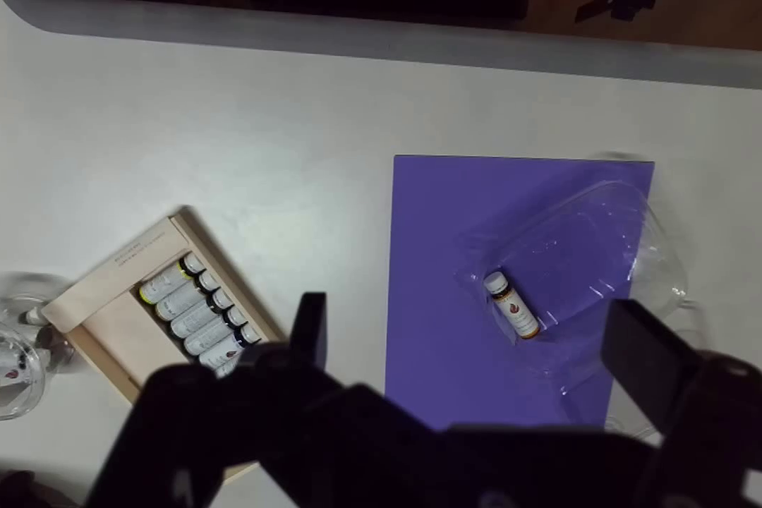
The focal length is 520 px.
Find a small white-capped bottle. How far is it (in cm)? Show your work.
Position in the image: (203, 284)
Edge pixels: (157, 316), (214, 278)
Apparent size = sqrt((214 - 157)^2 + (316 - 278)^2) = 69 px
Actual size ≈ 7.5 cm
Depth = focal length * actual size / apparent size = 520 * 7.5 / 69 = 56.5 cm
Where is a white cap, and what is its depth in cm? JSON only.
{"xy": [495, 281], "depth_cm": 52.3}
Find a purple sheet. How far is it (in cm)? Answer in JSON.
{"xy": [463, 379], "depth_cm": 59.4}
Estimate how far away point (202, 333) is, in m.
0.56
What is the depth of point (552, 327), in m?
0.57
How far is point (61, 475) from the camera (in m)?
0.65
